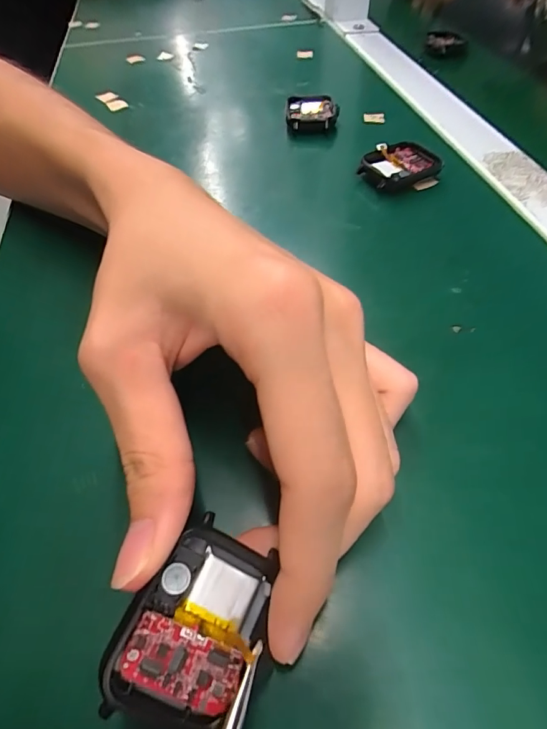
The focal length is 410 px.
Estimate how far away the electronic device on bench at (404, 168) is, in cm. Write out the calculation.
Edge pixels: (356, 172), (442, 165)
Real size ≈ 5.5 cm
Size in the image = sqrt((442 - 356)^2 + (172 - 165)^2) = 86 px
Depth = focal length * real size / size in the image = 410 * 5.5 / 86 = 26.2 cm
